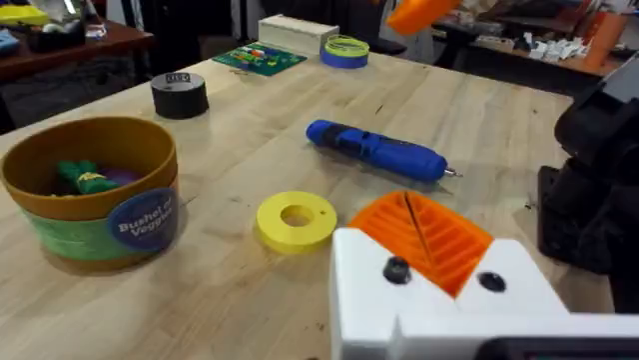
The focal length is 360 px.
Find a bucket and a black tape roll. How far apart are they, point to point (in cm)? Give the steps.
Bucket: at (95, 216), depth ≈ 28.5 cm
Black tape roll: at (180, 95), depth ≈ 57.0 cm
Difference in the image plane ≈ 16.9 cm
Depth difference = 57.0 - 28.5 = 28.5 cm
Distance = √(difference in the image plane² + depth difference²) = √(16.9² + 28.5²) = 33.1 cm
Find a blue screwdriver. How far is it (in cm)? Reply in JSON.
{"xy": [377, 150], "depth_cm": 49.5}
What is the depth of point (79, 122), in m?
0.364
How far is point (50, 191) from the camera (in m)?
0.351
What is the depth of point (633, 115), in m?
0.333
